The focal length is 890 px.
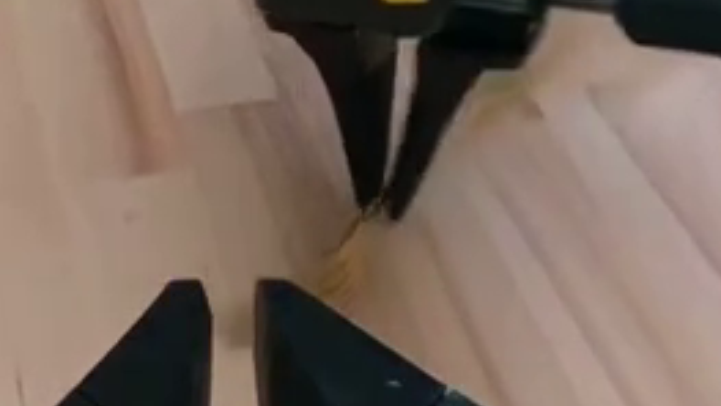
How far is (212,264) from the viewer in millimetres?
292

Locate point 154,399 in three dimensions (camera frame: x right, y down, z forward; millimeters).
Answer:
(-17, 16, 71)

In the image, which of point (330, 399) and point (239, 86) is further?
point (239, 86)

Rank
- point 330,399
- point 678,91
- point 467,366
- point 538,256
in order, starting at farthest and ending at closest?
point 678,91, point 538,256, point 467,366, point 330,399

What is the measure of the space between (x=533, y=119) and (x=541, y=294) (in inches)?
3.09

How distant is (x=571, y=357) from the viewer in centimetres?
30.1

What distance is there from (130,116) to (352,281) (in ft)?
0.335

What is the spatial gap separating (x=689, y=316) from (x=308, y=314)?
0.820ft

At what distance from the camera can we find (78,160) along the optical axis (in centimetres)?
30.6

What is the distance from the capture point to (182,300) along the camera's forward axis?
98 mm

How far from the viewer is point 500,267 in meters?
0.316

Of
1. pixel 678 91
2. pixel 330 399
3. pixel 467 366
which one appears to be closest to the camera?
pixel 330 399

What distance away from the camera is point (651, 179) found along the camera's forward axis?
1.160 feet

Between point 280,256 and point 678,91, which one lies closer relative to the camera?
point 280,256

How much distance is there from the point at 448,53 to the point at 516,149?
3.66 inches

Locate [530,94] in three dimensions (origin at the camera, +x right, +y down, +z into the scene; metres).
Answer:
(0.064, -0.043, 0.369)

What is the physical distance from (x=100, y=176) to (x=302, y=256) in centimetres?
7.6

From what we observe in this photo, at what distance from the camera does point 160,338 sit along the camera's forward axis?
8.5 centimetres

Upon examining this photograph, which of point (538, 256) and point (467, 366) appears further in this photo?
point (538, 256)

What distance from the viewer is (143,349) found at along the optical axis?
0.081m

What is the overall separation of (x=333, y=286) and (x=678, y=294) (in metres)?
0.115

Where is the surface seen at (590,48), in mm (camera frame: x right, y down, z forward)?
(91, -64, 392)

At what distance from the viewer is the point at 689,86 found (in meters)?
0.389
